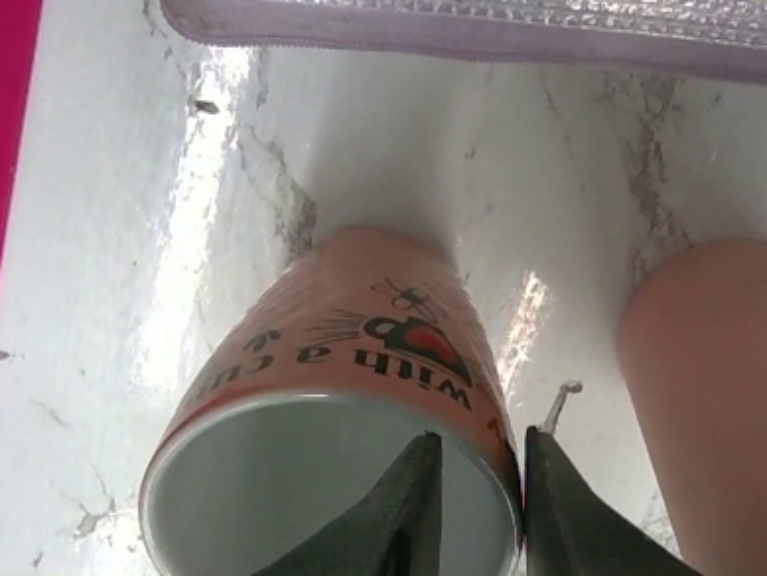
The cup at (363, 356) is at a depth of 0.132 metres.
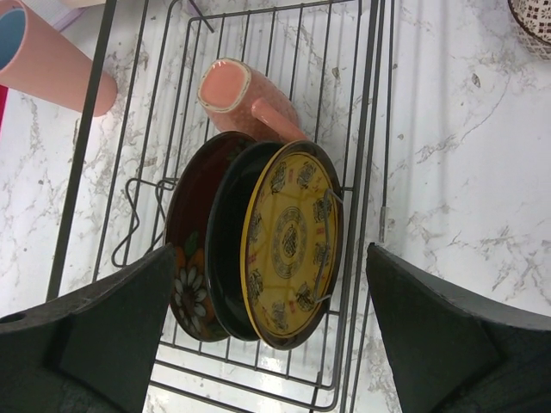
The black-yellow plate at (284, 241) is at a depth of 0.250 metres.
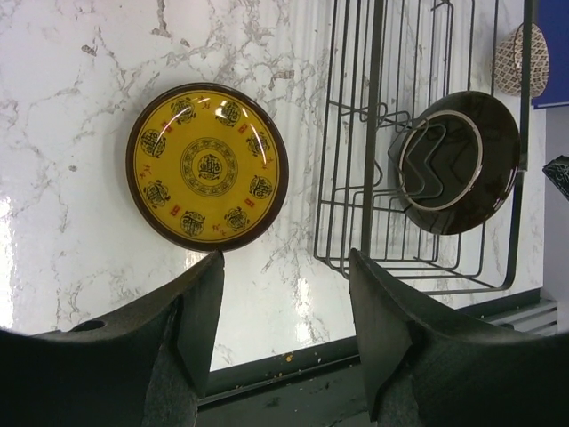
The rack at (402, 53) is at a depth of 0.466 metres.
